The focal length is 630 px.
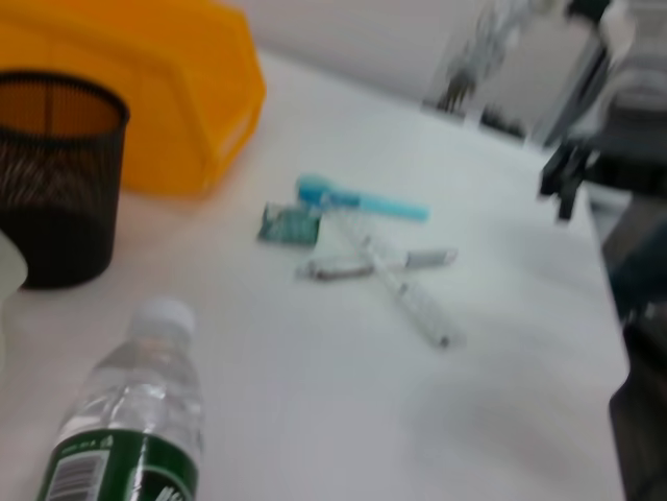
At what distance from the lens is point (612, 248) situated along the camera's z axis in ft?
7.600

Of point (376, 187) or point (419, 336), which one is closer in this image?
point (419, 336)

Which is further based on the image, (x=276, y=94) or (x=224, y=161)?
(x=276, y=94)

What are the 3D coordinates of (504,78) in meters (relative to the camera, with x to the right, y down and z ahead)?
(0.632, -0.618, 2.265)

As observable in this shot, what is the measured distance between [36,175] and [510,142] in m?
0.598

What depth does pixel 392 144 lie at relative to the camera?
2.227 feet

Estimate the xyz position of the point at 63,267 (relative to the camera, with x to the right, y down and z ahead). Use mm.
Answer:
(-150, 8, 365)

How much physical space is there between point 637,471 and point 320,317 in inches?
50.34

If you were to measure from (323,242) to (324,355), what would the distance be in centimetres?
12.2

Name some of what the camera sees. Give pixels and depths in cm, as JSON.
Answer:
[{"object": "pen holder", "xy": [57, 176], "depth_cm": 32.8}, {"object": "bottle", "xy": [130, 428], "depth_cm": 24.6}]

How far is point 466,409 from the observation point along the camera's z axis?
39.2cm

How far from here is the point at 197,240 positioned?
0.448 m

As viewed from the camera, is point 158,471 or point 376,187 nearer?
point 158,471

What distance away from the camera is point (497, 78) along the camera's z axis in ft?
7.444

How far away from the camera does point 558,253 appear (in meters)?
0.589

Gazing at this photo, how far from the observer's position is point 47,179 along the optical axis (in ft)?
1.073

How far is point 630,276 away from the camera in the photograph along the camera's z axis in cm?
156.2

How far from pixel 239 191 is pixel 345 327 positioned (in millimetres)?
162
